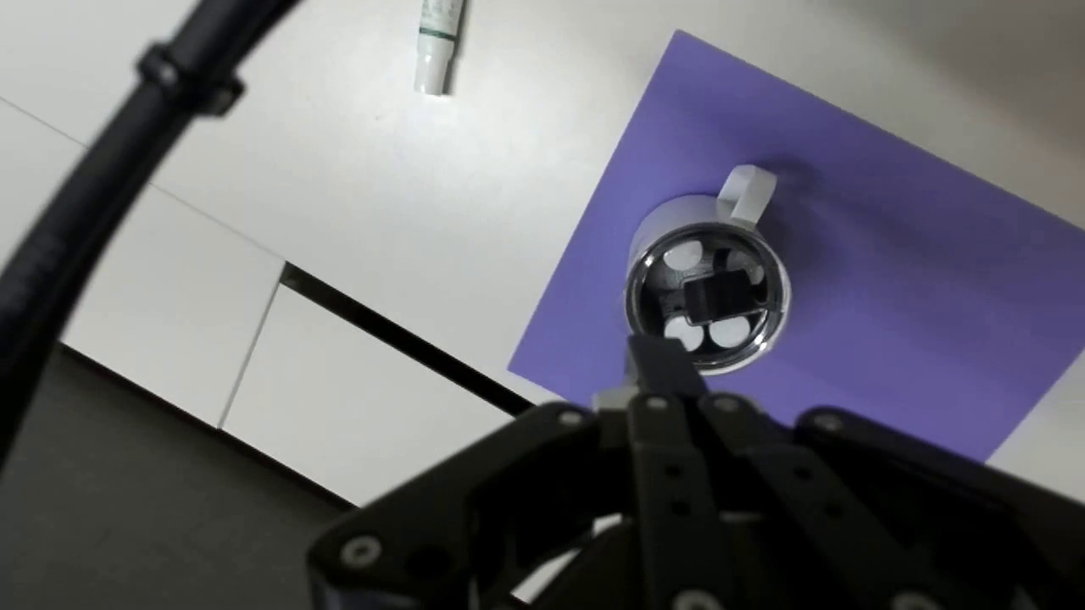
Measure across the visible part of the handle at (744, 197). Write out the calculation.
True size ≈ 3.0 cm
Edge pixels: (732, 221), (759, 168)
Size in pixels = √((759 − 732)² + (221 − 168)²) = 59 px
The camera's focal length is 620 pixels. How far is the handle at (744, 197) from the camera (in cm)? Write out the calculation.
Distance = focal length × true size ÷ size in pixels = 620 × 3.0 ÷ 59 = 31.5 cm
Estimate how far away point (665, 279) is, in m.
0.335
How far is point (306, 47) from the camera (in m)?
0.415
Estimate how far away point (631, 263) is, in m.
0.337
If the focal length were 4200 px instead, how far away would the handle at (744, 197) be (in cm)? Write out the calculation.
Distance = focal length × true size ÷ size in pixels = 4200 × 3.0 ÷ 59 = 213.6 cm
